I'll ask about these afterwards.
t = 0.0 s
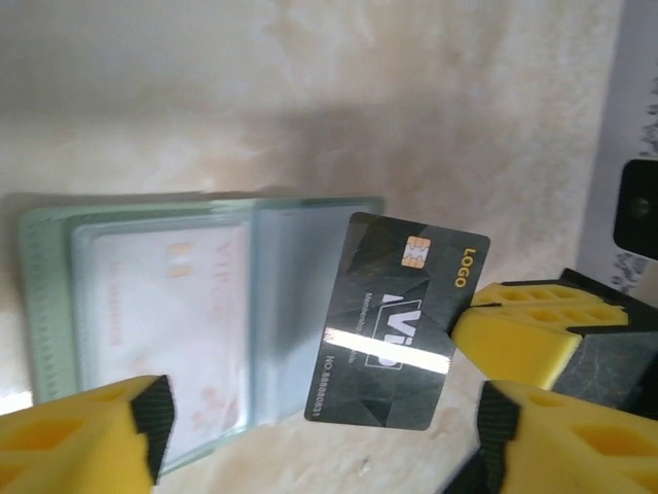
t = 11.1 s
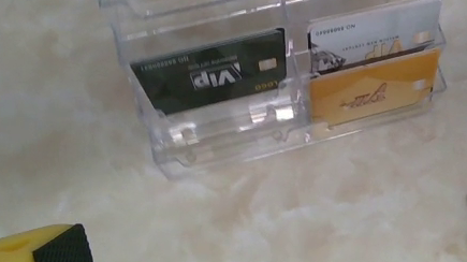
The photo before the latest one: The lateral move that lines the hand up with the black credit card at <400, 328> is 3 cm right.
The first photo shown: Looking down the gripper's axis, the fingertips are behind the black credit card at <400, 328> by 5 cm.
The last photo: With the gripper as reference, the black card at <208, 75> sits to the left.
